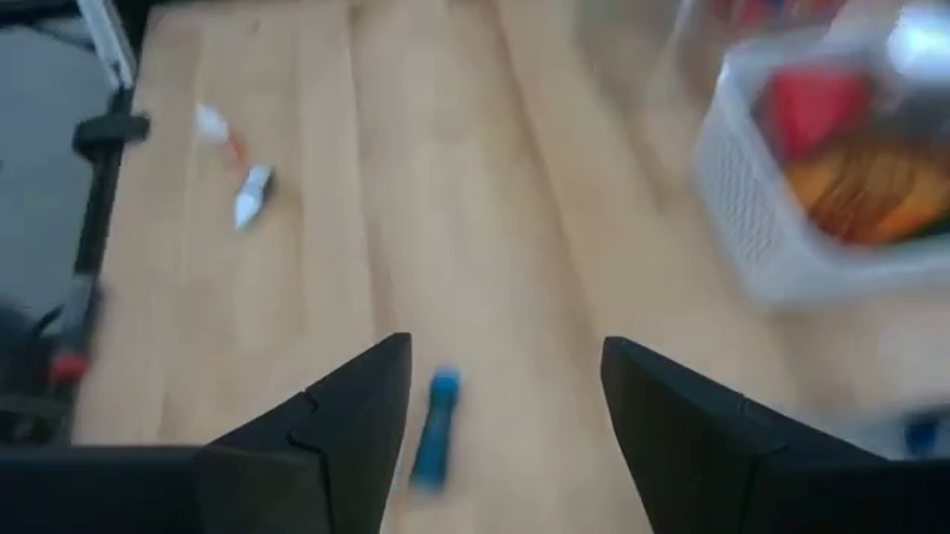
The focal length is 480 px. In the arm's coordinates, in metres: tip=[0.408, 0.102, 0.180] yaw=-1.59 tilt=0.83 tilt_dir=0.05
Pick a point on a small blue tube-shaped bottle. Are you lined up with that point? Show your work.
Small blue tube-shaped bottle: pixel (432, 427)
Where the gripper would land if lowered vertically: (512, 450)
Offset right in the image ≈ -0.045 m
Offset up in the image ≈ 0.010 m
Image right, in the arm's axes = (cos(yaw), sin(yaw)) = (cos(-1.59), sin(-1.59)) = (-0.019, -1.000)
Image up, in the arm's axes = (-sin(yaw), cos(yaw)) = (1.000, -0.019)
Move = offset right * image right + offset up * image up = -0.045 * (-0.019, -1.000) + 0.010 * (1.000, -0.019) = (0.011, 0.045) m
Goal = tip + move = (0.408, 0.102) + (0.011, 0.045) = (0.419, 0.147) m
Length of the move = sqrt(0.011^2 + 0.045^2) = 0.046 m
Lined up (within 0.02 m)? 0.046 >= 0.02, so no
